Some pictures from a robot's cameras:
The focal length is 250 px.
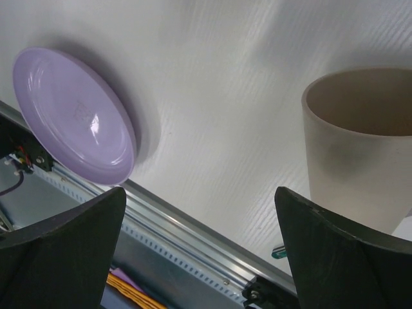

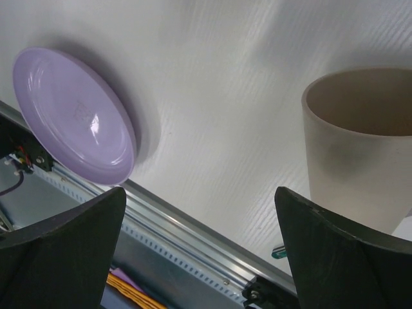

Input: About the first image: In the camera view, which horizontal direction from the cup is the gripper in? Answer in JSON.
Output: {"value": "left"}
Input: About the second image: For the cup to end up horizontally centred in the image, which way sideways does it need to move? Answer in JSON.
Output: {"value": "left"}
